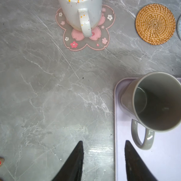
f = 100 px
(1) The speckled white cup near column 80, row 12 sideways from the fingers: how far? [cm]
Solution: Left 3.9 centimetres
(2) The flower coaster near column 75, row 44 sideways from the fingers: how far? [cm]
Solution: Left 6.9 centimetres
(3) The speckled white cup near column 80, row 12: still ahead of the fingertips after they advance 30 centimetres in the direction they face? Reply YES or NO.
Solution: NO
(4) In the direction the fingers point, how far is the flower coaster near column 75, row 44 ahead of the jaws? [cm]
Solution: 22.2 centimetres
